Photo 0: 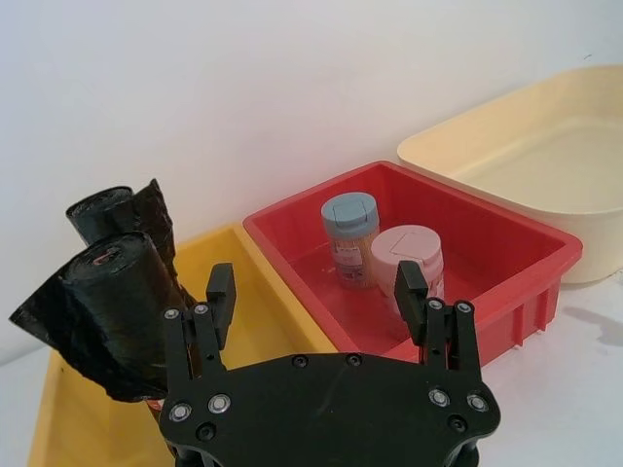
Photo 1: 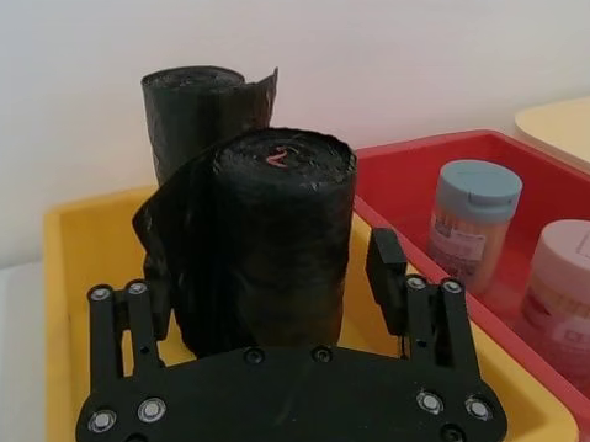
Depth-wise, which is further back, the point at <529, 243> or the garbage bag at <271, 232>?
point at <529, 243>
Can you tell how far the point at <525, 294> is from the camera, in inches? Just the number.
11.0
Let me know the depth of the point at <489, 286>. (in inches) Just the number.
13.7
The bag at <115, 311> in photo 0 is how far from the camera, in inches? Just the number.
7.2
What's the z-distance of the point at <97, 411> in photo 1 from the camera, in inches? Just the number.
3.9
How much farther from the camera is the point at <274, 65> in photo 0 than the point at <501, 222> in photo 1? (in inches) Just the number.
4.3
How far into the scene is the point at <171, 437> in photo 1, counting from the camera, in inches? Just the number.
3.8
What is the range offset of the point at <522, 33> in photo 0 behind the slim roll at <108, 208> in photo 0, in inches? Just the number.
12.2
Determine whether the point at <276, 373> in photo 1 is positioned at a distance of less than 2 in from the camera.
No.
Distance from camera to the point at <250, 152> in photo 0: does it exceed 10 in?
Yes.
